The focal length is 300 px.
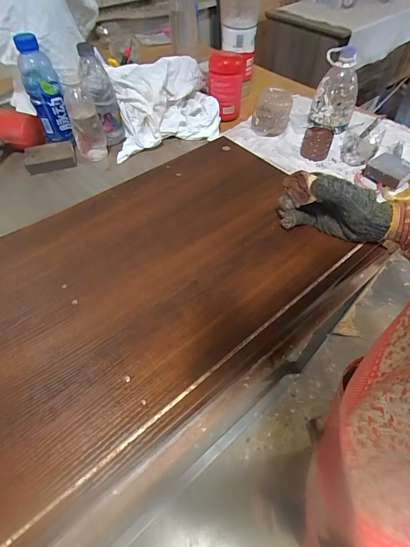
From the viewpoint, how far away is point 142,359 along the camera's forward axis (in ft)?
1.128

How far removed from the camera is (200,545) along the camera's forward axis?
938mm

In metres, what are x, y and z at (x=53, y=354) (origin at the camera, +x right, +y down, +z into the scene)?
(-0.174, 0.093, 0.348)

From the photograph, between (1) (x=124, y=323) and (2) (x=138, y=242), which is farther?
(2) (x=138, y=242)

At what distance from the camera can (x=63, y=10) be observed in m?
0.735

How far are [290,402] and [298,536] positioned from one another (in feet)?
1.289

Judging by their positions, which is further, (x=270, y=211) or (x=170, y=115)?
(x=170, y=115)

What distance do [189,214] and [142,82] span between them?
1.357ft

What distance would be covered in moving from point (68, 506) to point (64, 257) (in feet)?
0.965

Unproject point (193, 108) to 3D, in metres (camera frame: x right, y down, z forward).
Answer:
(-0.027, -0.406, 0.744)

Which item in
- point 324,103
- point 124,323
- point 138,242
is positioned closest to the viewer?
point 124,323

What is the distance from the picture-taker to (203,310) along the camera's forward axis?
15.05 inches

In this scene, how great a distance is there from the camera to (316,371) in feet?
4.054

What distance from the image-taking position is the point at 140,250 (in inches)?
17.38

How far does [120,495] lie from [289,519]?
85.5 centimetres

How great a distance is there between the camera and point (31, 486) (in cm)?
27.4

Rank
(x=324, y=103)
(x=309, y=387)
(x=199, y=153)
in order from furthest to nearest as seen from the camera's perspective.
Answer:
(x=309, y=387)
(x=324, y=103)
(x=199, y=153)

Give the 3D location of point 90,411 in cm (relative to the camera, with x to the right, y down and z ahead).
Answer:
(-11.7, 14.2, 31.0)

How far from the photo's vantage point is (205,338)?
36.2 centimetres

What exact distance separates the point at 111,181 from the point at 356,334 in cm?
117.3

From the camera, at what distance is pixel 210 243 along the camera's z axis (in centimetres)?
44.8

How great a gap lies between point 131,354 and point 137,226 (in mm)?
208

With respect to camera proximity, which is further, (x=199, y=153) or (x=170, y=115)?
(x=170, y=115)
